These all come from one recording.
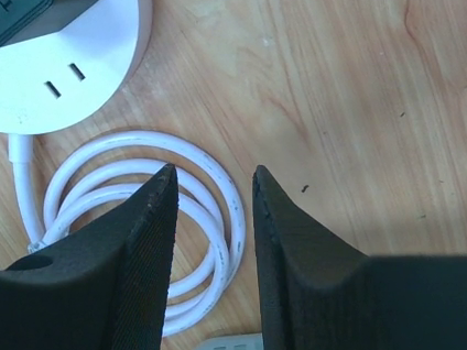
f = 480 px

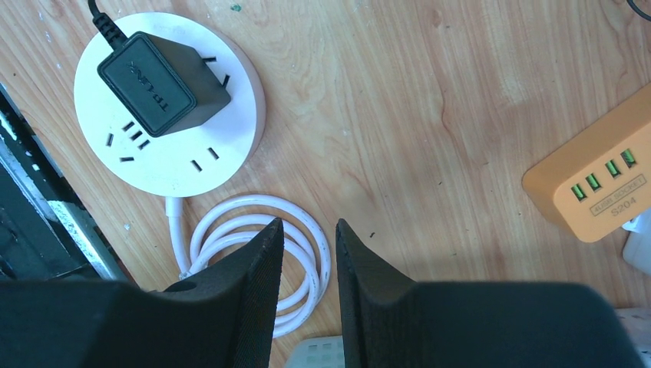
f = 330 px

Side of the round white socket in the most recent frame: left.
